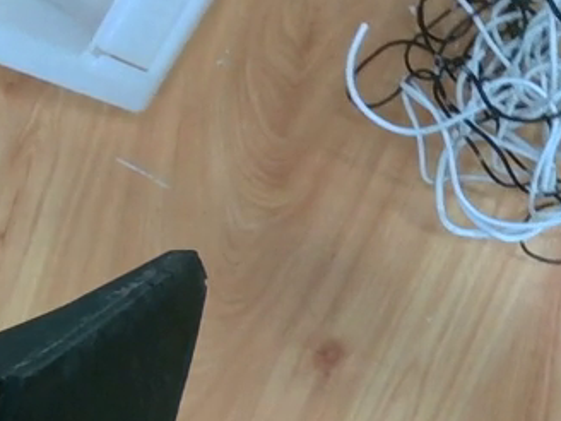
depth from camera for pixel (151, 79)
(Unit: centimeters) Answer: 26.5
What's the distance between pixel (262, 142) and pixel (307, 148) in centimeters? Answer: 1.7
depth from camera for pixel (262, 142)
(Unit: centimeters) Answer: 29.5
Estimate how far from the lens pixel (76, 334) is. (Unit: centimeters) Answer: 10.7
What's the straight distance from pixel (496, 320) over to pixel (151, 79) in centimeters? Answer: 16.2
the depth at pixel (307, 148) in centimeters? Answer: 29.2
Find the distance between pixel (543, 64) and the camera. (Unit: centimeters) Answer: 22.6
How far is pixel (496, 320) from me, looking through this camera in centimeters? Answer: 29.3
